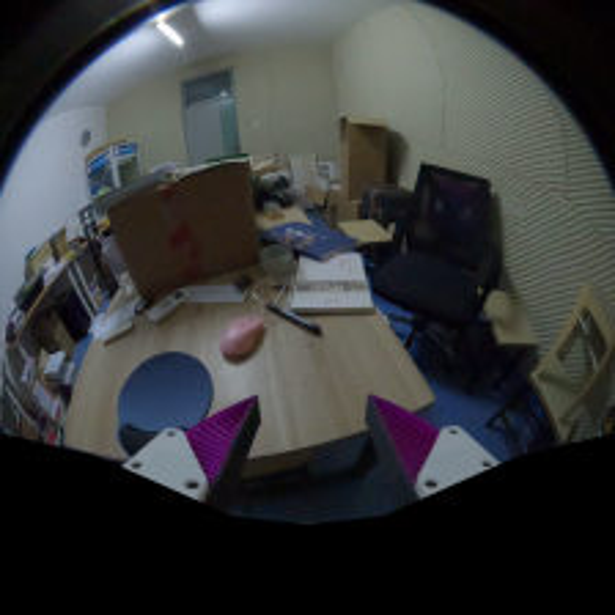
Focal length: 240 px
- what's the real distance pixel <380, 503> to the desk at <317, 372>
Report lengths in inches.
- 31.1 in
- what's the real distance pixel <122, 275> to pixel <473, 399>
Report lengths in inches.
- 66.5 in
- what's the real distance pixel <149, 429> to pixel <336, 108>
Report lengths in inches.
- 172.1 in
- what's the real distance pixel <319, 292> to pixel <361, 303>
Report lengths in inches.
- 3.9 in
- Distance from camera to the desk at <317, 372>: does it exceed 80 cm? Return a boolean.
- false
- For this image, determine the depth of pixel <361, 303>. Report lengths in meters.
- 0.508 m
